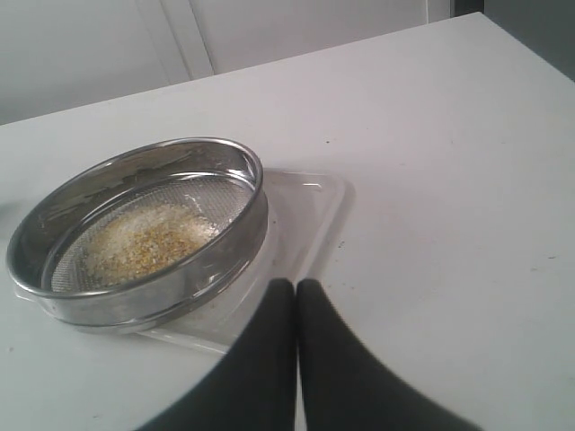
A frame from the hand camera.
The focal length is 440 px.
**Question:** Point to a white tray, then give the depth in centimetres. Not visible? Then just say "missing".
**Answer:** (314, 202), 41 centimeters

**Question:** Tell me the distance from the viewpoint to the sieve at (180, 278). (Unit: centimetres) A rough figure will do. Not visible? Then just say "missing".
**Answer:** 31 centimeters

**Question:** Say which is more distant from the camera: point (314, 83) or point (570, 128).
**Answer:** Point (314, 83)

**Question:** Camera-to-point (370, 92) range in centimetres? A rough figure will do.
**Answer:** 56 centimeters

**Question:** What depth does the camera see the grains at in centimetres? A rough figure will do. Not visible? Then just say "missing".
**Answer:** 38 centimeters

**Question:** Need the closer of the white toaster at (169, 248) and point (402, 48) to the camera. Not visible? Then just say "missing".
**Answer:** missing

